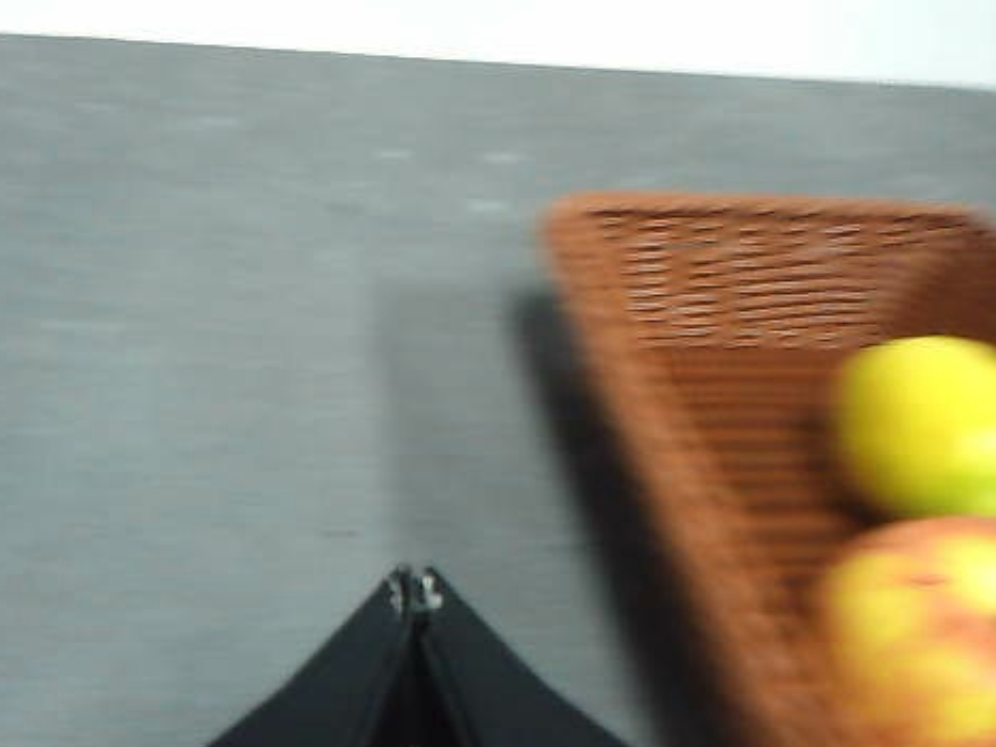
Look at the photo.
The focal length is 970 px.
How far ahead of the fingertips, in the direction they point, is the small yellow-green lemon at (952, 427)? Round it.

14 cm in the pointing direction.

How much lateral travel brings the tool tip in line with the basket at (698, 363)? Round it.

11 cm right, more or less.

how far left-right is the small yellow-green lemon at (952, 427) relative to the hand
Round it.

15 cm right, approximately.

With 10 cm more along my pointing direction, would I still be short of the apple at (965, 647)?

No.

How far must the end effector move forward until its tips are level with the basket at (698, 363)? Round it.

Close to 25 cm.

